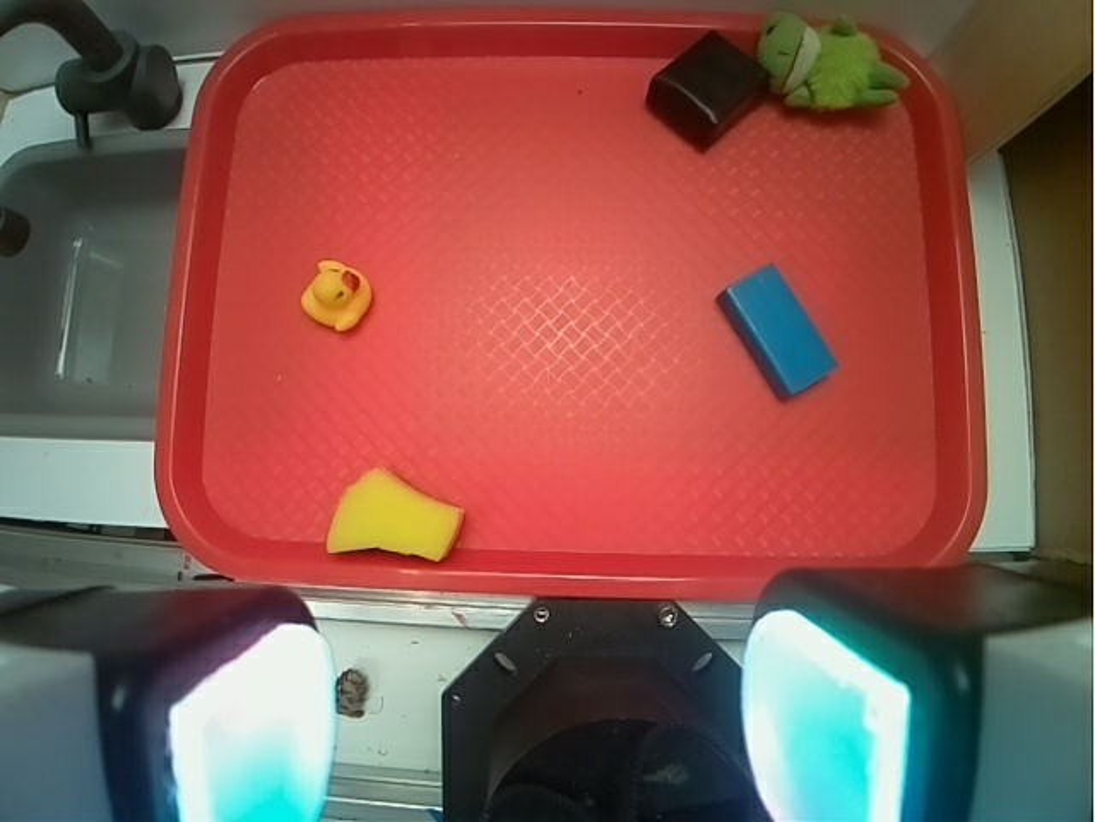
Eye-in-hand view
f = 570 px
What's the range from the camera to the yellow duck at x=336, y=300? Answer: Somewhere near 10.7 in.
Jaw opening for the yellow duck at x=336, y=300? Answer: Maybe 1.1 in.
